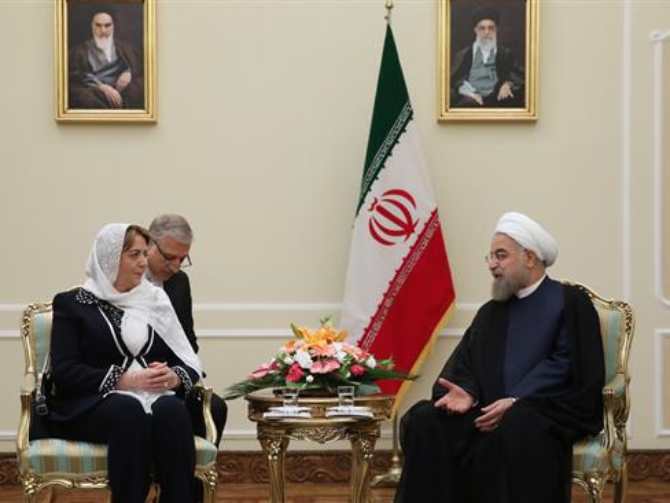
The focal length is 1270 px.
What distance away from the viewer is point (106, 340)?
5333mm

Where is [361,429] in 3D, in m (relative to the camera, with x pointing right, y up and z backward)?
(0.11, -0.76, -5.43)

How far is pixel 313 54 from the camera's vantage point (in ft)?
24.5

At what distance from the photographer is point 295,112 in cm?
747

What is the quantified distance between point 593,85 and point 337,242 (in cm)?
177

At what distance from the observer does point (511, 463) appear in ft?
16.8

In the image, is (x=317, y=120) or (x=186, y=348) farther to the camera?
(x=317, y=120)

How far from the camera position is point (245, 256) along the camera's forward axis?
7.46 m

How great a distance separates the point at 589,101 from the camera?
7.51m

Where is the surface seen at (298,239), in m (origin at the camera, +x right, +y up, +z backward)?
(-0.21, 0.07, -7.48)

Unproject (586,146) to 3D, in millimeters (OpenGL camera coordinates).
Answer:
(1481, 618, -7516)

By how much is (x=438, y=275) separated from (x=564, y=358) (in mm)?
1832

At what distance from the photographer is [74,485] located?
17.0 ft

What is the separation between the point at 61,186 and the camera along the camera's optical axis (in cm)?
740

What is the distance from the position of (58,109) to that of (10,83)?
0.33 m

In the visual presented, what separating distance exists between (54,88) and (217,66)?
3.15ft

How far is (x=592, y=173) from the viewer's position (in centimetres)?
752

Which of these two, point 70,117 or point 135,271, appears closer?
point 135,271

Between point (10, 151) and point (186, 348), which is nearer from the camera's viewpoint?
point (186, 348)

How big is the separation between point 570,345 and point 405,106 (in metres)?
2.21

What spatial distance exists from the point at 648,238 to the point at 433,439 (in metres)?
2.78
